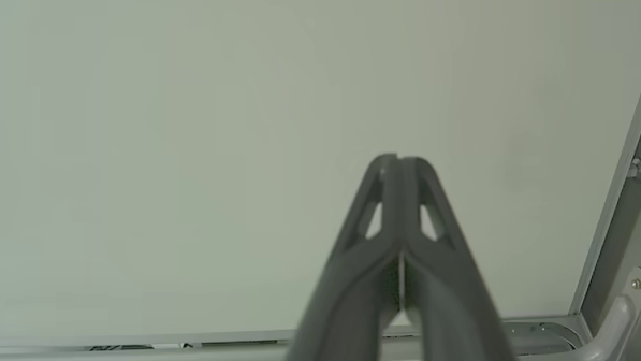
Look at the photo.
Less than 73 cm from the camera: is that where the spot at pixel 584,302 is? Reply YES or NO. NO
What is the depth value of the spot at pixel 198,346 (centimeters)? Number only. 94.8
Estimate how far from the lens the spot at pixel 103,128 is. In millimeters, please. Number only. 695
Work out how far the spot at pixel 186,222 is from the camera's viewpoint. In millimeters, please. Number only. 790
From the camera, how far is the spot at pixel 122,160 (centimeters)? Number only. 72.6
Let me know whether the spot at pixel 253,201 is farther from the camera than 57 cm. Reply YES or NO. YES
